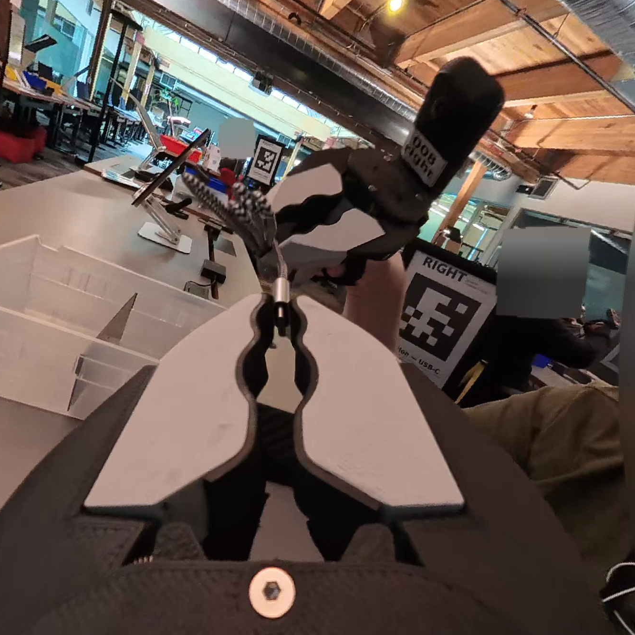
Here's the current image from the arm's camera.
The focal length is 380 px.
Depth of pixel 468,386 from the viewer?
177.1 cm
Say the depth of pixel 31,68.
455.3 cm
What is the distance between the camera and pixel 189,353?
9.6 cm
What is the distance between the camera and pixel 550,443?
41.2 cm
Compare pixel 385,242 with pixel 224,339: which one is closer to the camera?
Pixel 224,339
